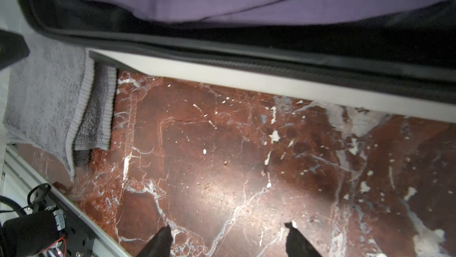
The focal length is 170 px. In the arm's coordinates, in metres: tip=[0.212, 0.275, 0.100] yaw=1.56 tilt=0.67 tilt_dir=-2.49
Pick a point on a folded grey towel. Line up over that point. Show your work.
Folded grey towel: pixel (46, 96)
Where the gripper would land: (262, 193)
Gap right in the picture ≈ -0.372 m
Gap up in the picture ≈ 0.126 m
Picture right, in the arm's axes = (cos(yaw), sin(yaw)) = (cos(1.56), sin(1.56)) = (0.011, 1.000)
Picture up, in the arm's axes = (-sin(yaw), cos(yaw)) = (-1.000, 0.011)
Move = gap right × picture right + gap up × picture up = -0.372 × (0.011, 1.000) + 0.126 × (-1.000, 0.011) = (-0.130, -0.371) m
Goal = tip + move = (0.212, 0.275) + (-0.130, -0.371) = (0.082, -0.096) m
Length of the move = √((-0.130)² + (-0.371)²) = 0.393 m
Lined up before the move (within 0.02 m)? 0.393 ≥ 0.02, so no
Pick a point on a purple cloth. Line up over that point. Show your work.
Purple cloth: pixel (279, 7)
Where the gripper would land: (262, 193)
Gap right in the picture ≈ 0.024 m
Gap up in the picture ≈ 0.141 m
Picture right, in the arm's axes = (cos(yaw), sin(yaw)) = (cos(1.56), sin(1.56)) = (0.011, 1.000)
Picture up, in the arm's axes = (-sin(yaw), cos(yaw)) = (-1.000, 0.011)
Move = gap right × picture right + gap up × picture up = 0.024 × (0.011, 1.000) + 0.141 × (-1.000, 0.011) = (-0.141, 0.026) m
Goal = tip + move = (0.212, 0.275) + (-0.141, 0.026) = (0.071, 0.301) m
Length of the move = √((-0.141)² + 0.026²) = 0.143 m
Lined up before the move (within 0.02 m)? 0.143 ≥ 0.02, so no
